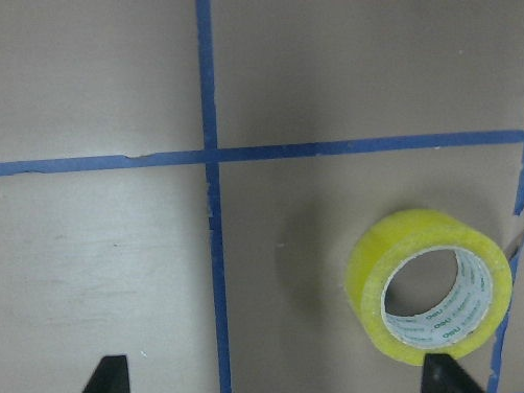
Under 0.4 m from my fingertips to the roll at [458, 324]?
yes
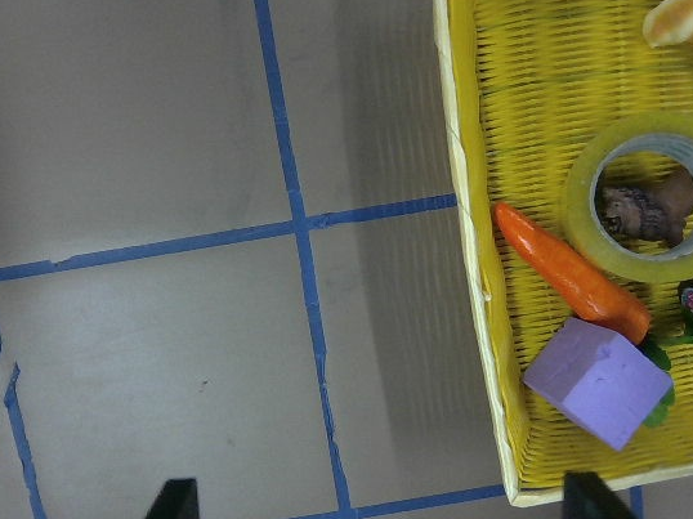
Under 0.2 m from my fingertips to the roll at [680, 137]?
no
